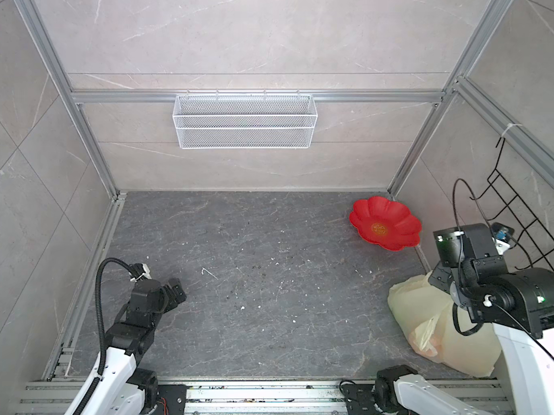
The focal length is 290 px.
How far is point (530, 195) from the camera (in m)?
0.694
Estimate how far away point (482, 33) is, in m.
0.791
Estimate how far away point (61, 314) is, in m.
0.908
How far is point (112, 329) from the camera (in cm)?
58.9
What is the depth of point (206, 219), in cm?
114.2
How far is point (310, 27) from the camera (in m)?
0.791
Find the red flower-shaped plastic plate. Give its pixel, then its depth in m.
(388, 224), 1.124 m
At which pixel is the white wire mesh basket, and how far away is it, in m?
(290, 124), 0.898 m
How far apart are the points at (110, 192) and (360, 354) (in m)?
1.091
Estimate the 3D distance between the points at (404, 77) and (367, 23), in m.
0.220
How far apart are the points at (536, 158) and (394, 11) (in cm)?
49.7
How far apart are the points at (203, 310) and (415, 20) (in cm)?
101.0
